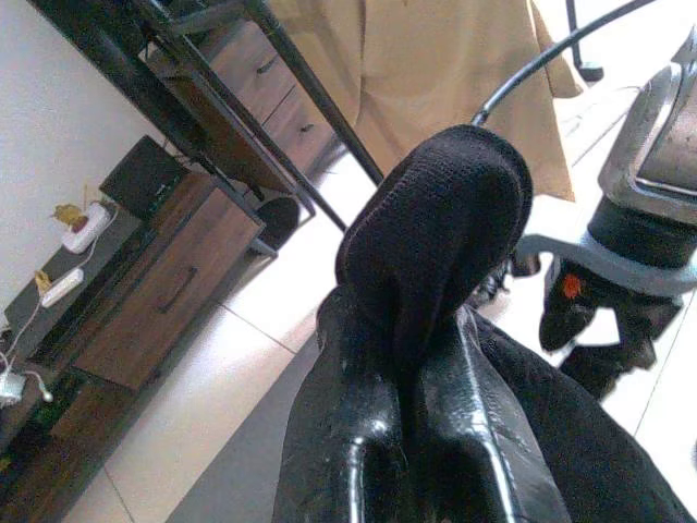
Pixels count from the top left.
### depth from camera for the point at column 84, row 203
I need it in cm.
The depth is 116.2 cm.

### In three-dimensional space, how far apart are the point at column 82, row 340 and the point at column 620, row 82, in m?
Estimated: 1.383 m.

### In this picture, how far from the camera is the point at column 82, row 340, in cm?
The camera is 93.9 cm from the point at column 82, row 340.

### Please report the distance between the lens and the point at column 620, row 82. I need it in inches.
The camera is 41.7 in from the point at column 620, row 82.

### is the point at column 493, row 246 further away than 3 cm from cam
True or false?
True

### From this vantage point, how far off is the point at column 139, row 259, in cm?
That's 100.2 cm.

